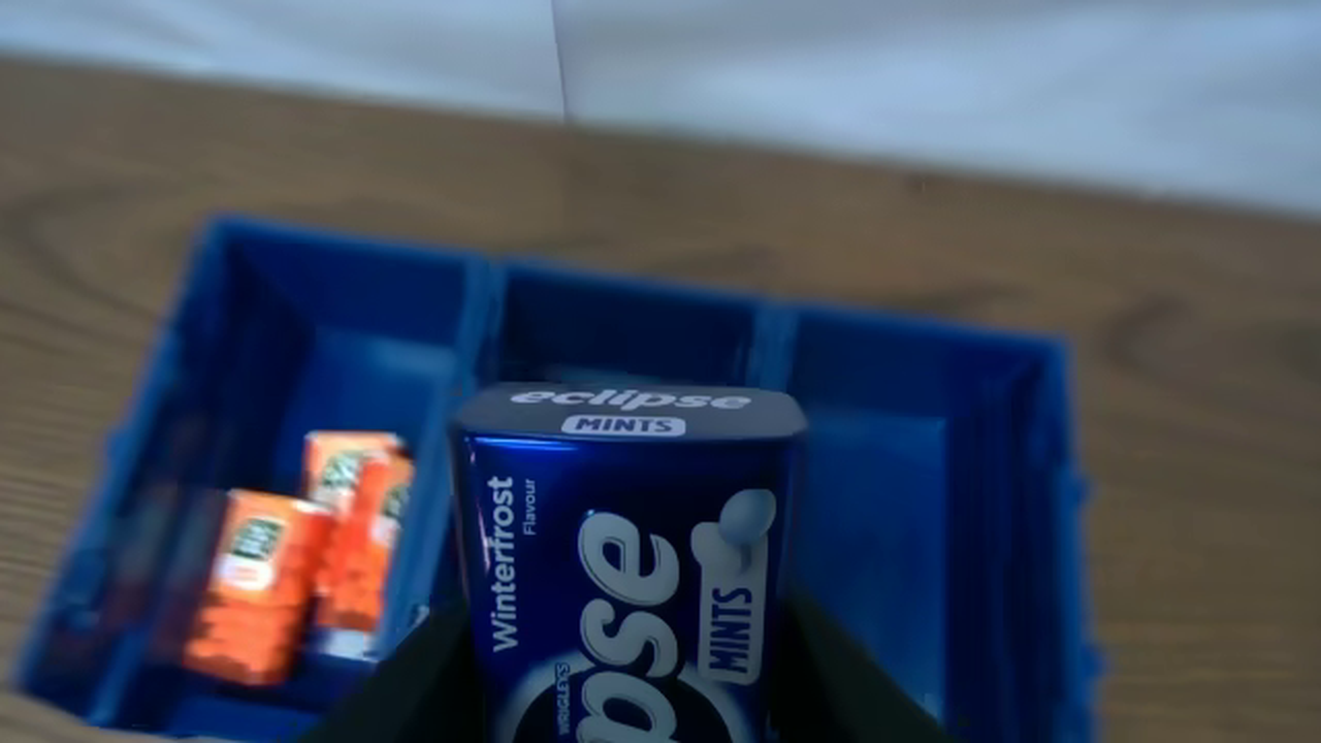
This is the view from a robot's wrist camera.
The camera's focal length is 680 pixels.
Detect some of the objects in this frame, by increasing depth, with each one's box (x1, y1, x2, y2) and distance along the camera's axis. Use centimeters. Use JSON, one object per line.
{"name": "orange tic tac box", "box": [184, 489, 334, 685], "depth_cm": 23.5}
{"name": "orange tic tac box", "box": [318, 454, 413, 632], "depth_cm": 24.3}
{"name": "orange tic tac box", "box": [305, 431, 402, 599], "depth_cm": 26.4}
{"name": "blue plastic bin", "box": [17, 219, 1096, 743], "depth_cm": 28.5}

